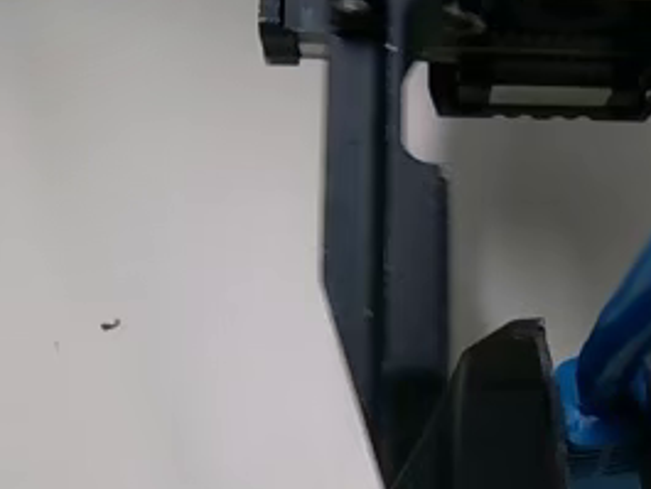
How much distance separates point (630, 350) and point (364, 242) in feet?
0.153

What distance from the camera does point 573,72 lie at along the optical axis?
0.135 meters

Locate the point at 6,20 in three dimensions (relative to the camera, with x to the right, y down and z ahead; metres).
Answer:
(-0.065, -0.046, 0.215)

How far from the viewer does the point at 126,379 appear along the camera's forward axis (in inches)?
6.69

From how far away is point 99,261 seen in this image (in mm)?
181

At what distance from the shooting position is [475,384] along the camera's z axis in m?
0.076

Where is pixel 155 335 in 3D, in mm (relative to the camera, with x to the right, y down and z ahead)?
(-28, 16, 173)

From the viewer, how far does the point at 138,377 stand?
0.170 metres

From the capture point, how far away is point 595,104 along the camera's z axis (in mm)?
146

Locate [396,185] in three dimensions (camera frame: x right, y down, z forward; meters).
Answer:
(0.009, -0.007, 0.115)

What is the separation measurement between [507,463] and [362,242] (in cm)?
4.8

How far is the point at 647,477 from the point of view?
78 millimetres

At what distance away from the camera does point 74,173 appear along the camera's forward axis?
191 millimetres

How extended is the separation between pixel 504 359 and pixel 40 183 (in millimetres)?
132

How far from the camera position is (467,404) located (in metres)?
0.074

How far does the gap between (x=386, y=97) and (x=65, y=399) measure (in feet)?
0.276

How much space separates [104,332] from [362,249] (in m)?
0.075
